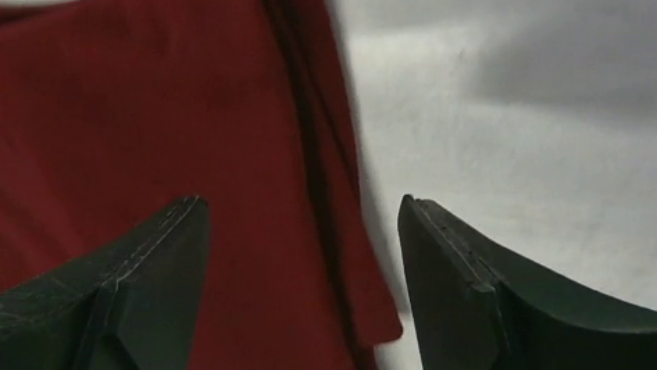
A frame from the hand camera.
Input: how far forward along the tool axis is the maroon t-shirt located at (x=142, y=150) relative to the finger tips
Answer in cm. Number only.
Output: 6.3
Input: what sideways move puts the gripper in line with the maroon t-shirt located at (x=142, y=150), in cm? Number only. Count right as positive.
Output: -6.6
